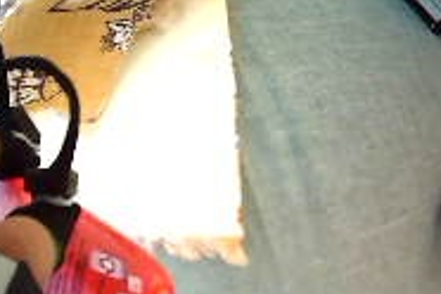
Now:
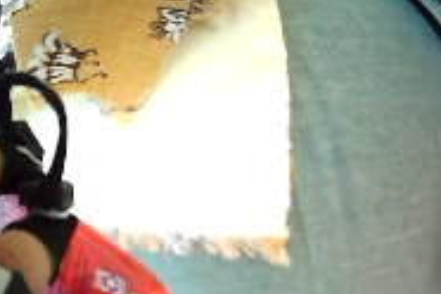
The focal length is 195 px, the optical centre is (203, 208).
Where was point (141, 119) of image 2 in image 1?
[101, 129]
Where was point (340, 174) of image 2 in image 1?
[299, 164]
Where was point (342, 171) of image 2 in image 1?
[301, 161]
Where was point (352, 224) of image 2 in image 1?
[318, 218]
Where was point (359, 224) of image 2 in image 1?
[326, 217]
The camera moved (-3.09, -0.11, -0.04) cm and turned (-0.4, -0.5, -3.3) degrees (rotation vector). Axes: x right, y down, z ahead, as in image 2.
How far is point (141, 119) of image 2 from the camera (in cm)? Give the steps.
Match in image 1: (101, 129)
Lens distortion: too large to triangulate
Depth by eye: about 14.3 cm
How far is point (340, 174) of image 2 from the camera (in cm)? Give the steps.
Match in image 1: (299, 164)
Lens distortion: too large to triangulate
Depth by eye: about 11.0 cm
